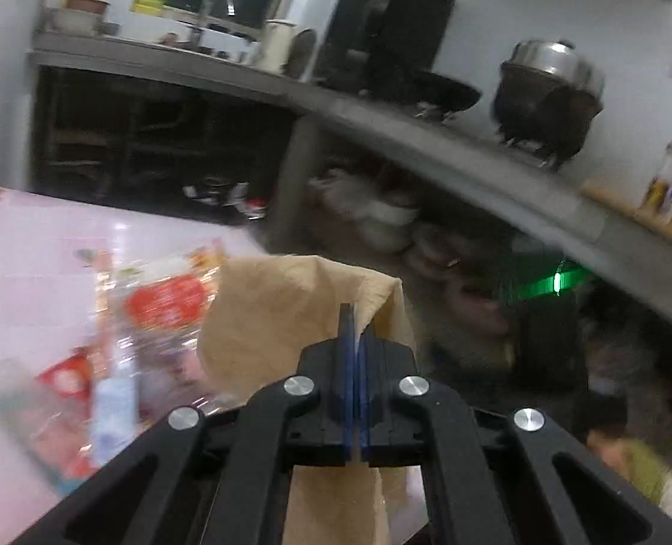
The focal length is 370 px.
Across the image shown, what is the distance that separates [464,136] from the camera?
716mm

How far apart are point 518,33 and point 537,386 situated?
1.362 meters

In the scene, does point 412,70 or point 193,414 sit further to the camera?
point 412,70

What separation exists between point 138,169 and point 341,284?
5.136 feet

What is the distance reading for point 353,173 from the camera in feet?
4.126

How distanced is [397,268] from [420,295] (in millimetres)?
131

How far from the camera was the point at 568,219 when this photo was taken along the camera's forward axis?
0.541 m

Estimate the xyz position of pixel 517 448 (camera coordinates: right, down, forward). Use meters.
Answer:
(0.037, 0.038, 0.064)

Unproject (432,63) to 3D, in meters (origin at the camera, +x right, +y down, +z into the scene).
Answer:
(0.400, -0.866, 1.319)

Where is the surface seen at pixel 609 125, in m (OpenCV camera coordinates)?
(0.812, -0.412, 0.803)

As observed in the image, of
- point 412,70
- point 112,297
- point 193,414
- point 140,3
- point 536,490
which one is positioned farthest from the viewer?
point 140,3

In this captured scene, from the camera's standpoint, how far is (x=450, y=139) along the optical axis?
71.5 cm

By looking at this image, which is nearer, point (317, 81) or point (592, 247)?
point (592, 247)

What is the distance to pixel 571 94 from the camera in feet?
2.087

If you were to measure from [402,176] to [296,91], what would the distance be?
0.587m

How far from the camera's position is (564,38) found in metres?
0.874

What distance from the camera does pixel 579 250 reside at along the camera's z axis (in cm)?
56.7

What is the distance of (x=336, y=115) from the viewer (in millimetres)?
989

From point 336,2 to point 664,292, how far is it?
1.689 metres

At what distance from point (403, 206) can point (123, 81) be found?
104.1cm

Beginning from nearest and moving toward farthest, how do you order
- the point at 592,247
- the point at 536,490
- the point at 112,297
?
the point at 536,490, the point at 112,297, the point at 592,247

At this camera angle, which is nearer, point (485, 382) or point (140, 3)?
point (485, 382)

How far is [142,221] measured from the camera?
1.984 ft
